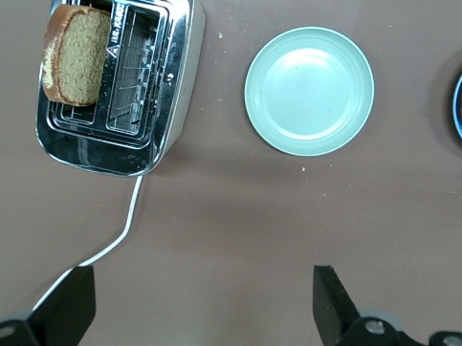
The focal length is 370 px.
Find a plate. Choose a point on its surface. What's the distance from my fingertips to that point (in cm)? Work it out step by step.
Where the fingertips would meet: at (205, 273), depth ≈ 16.4 cm
Plate: at (309, 83), depth ≈ 58.4 cm
Forward = object depth - fingertip depth = 58.4 - 16.4 = 42.0 cm
Right of the fingertips ≈ 13.7 cm
Down from the fingertips ≈ -14.0 cm
Total distance = √(forward² + right² + down²) = √(42.0² + 13.7² + (-14.0)²) = 46.3 cm
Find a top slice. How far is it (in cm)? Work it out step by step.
Location: (76, 38)
Opposite edges: (64, 104), (81, 6)
Apparent span = √((81 - 64)² + (104 - 6)²) = 99 px
Real span ≈ 10.1 cm
Distance = focal length × real span / apparent span = 370 × 10.1 / 99 = 37.7 cm
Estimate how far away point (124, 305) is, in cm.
66.0
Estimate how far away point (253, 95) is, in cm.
57.8
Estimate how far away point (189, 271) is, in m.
0.648
